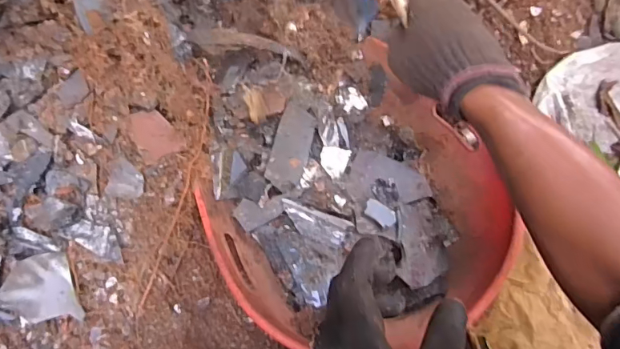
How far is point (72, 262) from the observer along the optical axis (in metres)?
0.539

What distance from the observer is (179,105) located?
1.973 ft

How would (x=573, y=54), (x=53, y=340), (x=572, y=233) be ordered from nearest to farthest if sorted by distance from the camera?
1. (x=572, y=233)
2. (x=53, y=340)
3. (x=573, y=54)

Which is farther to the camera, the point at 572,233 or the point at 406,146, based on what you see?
the point at 406,146

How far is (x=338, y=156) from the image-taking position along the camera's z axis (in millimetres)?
691

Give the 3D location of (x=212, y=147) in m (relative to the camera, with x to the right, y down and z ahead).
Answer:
(-0.139, -0.038, 0.662)

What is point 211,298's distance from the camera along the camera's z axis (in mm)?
650

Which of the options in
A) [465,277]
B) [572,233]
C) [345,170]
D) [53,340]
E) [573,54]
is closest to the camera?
[572,233]

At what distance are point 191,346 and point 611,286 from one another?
1.557 feet

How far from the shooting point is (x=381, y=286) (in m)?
0.643

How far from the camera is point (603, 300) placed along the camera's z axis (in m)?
0.356

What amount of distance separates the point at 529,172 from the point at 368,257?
157 mm

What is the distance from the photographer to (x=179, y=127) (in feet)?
1.996

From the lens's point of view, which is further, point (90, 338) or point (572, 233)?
point (90, 338)

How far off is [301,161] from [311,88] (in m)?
0.110

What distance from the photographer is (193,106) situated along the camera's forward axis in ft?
2.013

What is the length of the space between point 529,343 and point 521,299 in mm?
57

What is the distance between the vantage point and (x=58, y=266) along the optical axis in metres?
0.531

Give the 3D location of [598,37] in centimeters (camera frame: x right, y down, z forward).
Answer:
(45.3, -21.6, 79.1)

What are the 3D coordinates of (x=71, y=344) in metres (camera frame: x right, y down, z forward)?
(-0.285, 0.203, 0.538)

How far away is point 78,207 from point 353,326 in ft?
1.287

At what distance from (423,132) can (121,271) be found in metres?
0.463
